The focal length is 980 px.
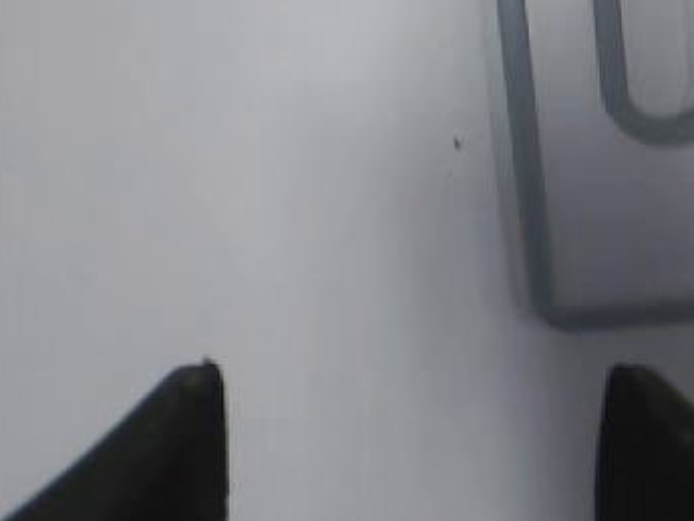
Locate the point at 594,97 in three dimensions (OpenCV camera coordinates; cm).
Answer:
(7.4, -4.9, 29.0)

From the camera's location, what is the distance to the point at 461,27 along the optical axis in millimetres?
294

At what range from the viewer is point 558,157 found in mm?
297

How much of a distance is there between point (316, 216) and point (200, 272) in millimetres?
43

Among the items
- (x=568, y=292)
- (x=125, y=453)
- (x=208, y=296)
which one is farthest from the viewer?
(x=208, y=296)

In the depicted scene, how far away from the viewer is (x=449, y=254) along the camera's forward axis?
0.314m

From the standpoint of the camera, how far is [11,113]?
1.052 feet

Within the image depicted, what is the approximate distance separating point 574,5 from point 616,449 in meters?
0.202

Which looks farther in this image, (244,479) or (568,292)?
(244,479)

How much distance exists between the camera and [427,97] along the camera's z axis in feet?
0.988

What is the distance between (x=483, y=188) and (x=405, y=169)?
25 mm

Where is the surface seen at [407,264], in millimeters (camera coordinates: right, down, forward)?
(19, 1, 317)

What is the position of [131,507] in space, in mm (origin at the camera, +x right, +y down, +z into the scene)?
(-18, 21, 88)

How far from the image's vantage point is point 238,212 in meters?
0.320

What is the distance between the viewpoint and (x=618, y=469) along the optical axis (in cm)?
11.1

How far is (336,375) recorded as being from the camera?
1.085 ft

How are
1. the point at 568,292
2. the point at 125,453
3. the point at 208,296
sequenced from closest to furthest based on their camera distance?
the point at 125,453 → the point at 568,292 → the point at 208,296

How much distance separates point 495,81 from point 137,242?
0.417ft

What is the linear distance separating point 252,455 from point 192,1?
0.152m

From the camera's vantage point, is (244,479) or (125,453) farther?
(244,479)

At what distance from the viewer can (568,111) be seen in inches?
11.51

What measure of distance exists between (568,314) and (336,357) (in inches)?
3.01

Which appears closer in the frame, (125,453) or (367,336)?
(125,453)
